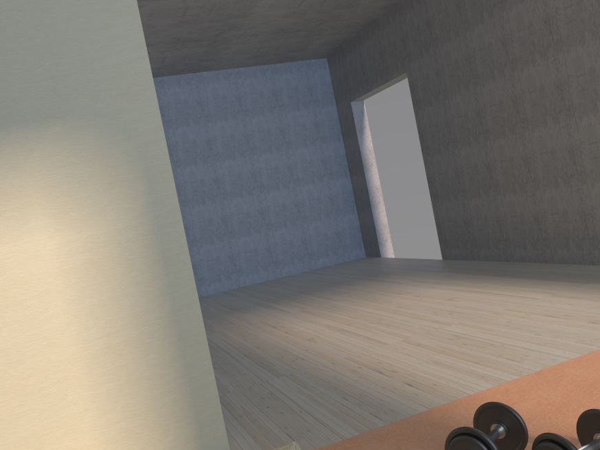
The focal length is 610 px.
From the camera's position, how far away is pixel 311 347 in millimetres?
3832

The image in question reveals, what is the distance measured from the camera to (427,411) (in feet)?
7.85

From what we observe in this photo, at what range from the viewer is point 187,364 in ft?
7.48

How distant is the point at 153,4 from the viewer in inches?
199

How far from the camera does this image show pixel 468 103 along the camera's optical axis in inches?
222

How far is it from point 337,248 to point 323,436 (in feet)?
19.3

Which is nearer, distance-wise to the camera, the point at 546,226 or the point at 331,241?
the point at 546,226

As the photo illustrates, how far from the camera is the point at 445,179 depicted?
20.4 feet

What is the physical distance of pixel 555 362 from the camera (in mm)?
2667

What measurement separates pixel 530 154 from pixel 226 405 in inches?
133

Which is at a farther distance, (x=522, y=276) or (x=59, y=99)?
(x=522, y=276)

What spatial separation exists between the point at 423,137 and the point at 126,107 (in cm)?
466

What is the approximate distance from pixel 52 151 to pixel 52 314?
22.6 inches

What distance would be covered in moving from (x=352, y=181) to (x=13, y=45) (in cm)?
639

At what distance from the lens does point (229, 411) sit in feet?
9.49

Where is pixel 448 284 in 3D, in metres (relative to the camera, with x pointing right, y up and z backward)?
(1.24, -0.49, -5.05)

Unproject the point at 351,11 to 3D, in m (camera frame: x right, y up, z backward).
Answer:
(0.54, 2.24, -6.35)

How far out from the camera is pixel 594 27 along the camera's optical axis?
4.20 m

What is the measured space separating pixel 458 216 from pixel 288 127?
2851 millimetres

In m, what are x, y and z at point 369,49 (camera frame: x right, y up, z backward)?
(0.82, 2.06, -7.13)

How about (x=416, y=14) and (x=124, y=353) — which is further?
(x=416, y=14)

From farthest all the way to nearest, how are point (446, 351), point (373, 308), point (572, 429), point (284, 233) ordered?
point (284, 233) → point (373, 308) → point (446, 351) → point (572, 429)

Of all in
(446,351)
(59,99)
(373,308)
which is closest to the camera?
(59,99)
